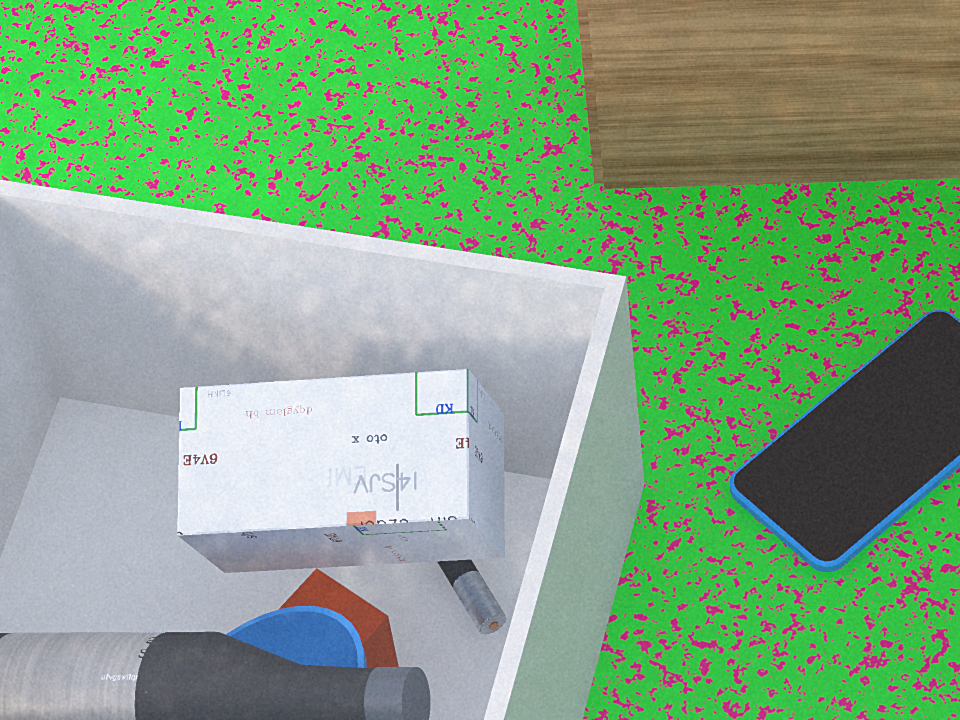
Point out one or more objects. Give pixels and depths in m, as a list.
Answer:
- battery (474, 595): 1.700 m
- phone (862, 449): 1.737 m

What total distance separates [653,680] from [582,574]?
0.306 feet

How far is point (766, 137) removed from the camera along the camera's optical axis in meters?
1.809

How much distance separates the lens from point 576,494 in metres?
1.571

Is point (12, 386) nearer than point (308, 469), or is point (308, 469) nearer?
point (308, 469)

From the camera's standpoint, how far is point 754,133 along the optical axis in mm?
1806

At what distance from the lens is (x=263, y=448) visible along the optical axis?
160.8cm

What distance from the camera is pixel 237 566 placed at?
1663mm

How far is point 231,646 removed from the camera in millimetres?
1547

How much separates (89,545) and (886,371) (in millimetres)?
391

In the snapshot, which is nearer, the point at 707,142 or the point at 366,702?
the point at 366,702

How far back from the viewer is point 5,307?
5.581ft

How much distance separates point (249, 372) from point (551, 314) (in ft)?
0.582

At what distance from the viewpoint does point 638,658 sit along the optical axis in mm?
1693

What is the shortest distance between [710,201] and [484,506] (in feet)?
0.950

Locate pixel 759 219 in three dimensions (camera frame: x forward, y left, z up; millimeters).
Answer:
(1828, -139, 70)

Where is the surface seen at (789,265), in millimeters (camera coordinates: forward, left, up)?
(1811, -153, 47)

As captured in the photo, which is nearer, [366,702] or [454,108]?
[366,702]
